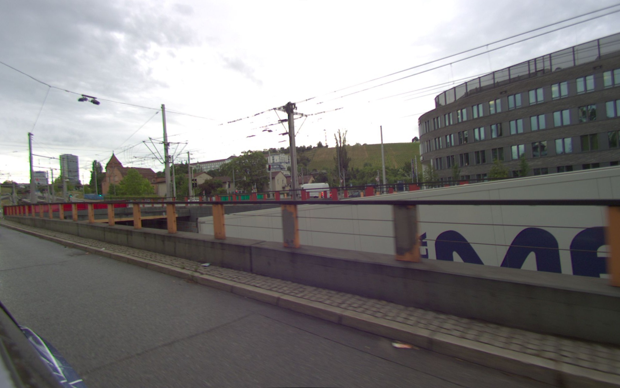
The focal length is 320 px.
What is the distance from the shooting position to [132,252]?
897cm

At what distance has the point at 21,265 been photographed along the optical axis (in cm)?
1001

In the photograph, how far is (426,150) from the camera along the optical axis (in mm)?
62303

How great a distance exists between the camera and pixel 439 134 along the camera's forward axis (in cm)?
5804

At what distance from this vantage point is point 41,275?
333 inches

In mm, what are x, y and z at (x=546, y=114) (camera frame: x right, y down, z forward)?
(33081, -10462, 44086)

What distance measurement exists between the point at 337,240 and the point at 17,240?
18.9 meters

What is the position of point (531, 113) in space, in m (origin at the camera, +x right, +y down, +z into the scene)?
(31.90, -10.85, 45.43)

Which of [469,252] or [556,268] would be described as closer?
[556,268]

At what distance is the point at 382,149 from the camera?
57389mm

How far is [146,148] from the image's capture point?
3576 cm

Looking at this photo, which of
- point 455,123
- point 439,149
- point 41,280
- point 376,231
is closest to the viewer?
point 376,231

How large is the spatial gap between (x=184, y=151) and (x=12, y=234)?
2023 cm

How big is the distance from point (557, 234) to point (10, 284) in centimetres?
1096

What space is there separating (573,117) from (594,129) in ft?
8.93

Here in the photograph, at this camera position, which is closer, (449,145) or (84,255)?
(84,255)

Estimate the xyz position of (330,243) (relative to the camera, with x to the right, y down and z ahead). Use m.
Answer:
(0.52, 1.00, 6.62)

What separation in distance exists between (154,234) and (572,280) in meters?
29.4

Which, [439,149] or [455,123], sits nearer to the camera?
[455,123]

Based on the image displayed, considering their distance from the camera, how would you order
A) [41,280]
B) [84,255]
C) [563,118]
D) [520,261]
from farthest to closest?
[563,118], [84,255], [41,280], [520,261]

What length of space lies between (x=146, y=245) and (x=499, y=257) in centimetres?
814

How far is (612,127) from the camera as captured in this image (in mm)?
39216

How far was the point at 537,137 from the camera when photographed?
45.0m
